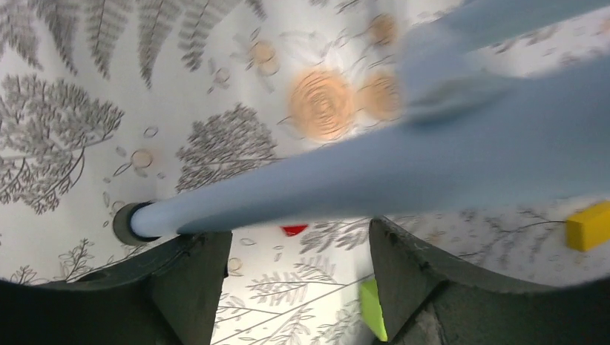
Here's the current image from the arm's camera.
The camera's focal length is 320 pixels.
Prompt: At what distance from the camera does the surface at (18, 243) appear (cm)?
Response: 14.1cm

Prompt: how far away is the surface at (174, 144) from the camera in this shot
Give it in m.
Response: 0.158m

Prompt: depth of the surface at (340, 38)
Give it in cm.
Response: 17.9cm

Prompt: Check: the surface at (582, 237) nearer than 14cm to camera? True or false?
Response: False

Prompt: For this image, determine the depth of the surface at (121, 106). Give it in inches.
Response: 5.9in

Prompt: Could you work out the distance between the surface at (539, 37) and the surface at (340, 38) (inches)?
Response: 6.1in

